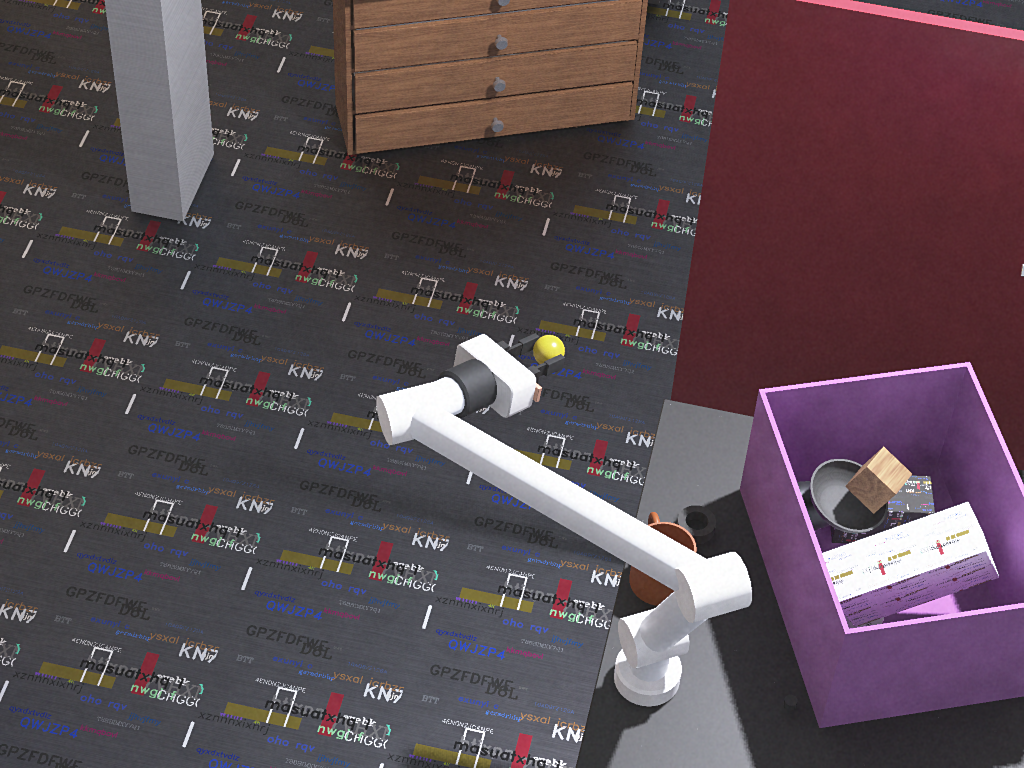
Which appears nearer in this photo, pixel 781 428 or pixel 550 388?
pixel 781 428

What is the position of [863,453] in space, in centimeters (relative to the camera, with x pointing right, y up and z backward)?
(49.7, -9.8, -315.0)

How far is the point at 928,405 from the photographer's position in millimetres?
3093

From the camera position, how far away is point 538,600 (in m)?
4.07

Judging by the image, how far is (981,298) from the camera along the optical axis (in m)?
3.41

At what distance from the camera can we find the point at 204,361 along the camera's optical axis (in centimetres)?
441.2

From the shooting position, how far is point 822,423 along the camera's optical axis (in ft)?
10.09

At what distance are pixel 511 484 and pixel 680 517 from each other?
17.22 inches

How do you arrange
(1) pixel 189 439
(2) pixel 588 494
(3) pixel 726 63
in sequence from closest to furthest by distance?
(2) pixel 588 494 < (3) pixel 726 63 < (1) pixel 189 439

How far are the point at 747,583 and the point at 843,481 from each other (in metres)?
0.46

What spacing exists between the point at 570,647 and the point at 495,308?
2.726ft

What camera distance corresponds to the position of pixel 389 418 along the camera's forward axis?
2828mm

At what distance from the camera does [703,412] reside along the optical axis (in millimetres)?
3256

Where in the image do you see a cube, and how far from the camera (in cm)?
(878, 480), 291.2 cm

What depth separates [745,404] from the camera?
3.72 m

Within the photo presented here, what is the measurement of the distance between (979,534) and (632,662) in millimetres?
469

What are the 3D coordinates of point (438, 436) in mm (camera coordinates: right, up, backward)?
(-93, -66, -2811)

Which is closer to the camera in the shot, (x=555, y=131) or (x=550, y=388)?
(x=550, y=388)
